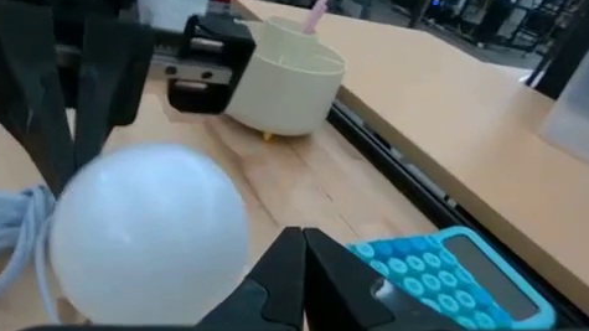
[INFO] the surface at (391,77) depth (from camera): 80.2 centimeters
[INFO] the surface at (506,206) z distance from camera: 50.0 centimeters
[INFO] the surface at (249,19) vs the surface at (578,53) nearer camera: The surface at (249,19)
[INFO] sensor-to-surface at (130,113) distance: 19.2 centimeters
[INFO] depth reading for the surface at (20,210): 23.2 centimeters
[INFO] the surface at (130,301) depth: 9.6 centimeters
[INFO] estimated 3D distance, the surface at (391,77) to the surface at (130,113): 68.2 centimeters
